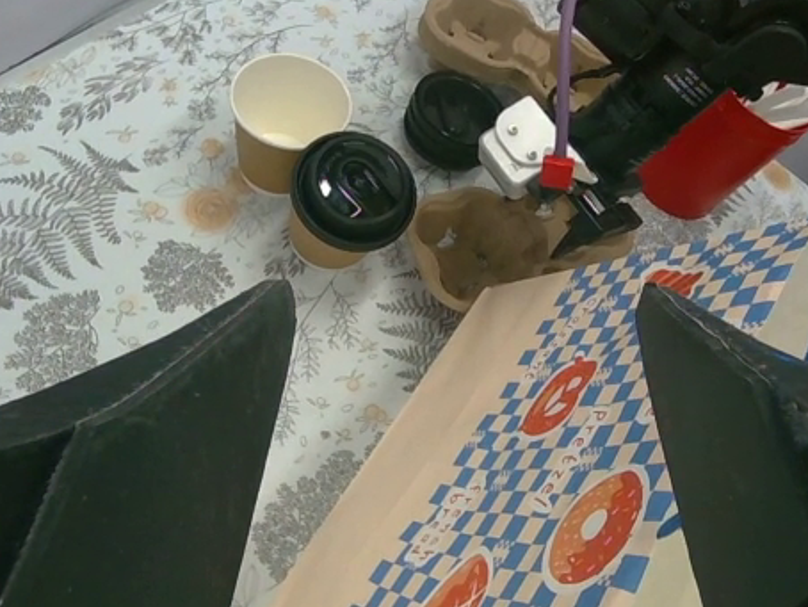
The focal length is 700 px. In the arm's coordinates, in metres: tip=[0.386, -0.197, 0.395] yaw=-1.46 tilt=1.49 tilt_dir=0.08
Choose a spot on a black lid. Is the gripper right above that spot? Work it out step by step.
Black lid: pixel (353, 186)
Where the gripper would land: (268, 559)
Offset right in the picture ≈ 0.008 m
Offset up in the picture ≈ 0.213 m
Picture right, in the arm's axes = (cos(yaw), sin(yaw)) = (cos(-1.46), sin(-1.46)) = (0.111, -0.994)
Picture up, in the arm's axes = (-sin(yaw), cos(yaw)) = (0.994, 0.111)
Move = offset right × picture right + offset up × picture up = 0.008 × (0.111, -0.994) + 0.213 × (0.994, 0.111) = (0.213, 0.016) m
New position = tip + move = (0.386, -0.197) + (0.213, 0.016) = (0.599, -0.181) m
Length of the move = √(0.213² + 0.016²) = 0.214 m
Lined up (within 0.02 m)? 0.214 ≥ 0.02, so no
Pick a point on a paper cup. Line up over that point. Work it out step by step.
Paper cup: pixel (290, 100)
Where the gripper would land: (268, 559)
Offset right in the picture ≈ -0.044 m (as if seen from straight overhead; perspective puts the point's pixel right of the landing spot)
Offset up in the picture ≈ 0.302 m
Picture right, in the arm's axes = (cos(yaw), sin(yaw)) = (cos(-1.46), sin(-1.46)) = (0.111, -0.994)
Picture up, in the arm's axes = (-sin(yaw), cos(yaw)) = (0.994, 0.111)
Move = offset right × picture right + offset up × picture up = -0.044 × (0.111, -0.994) + 0.302 × (0.994, 0.111) = (0.295, 0.077) m
New position = tip + move = (0.386, -0.197) + (0.295, 0.077) = (0.681, -0.120) m
Length of the move = √(0.295² + 0.077²) = 0.305 m
Lined up before the move (within 0.02 m)? 0.305 ≥ 0.02, so no
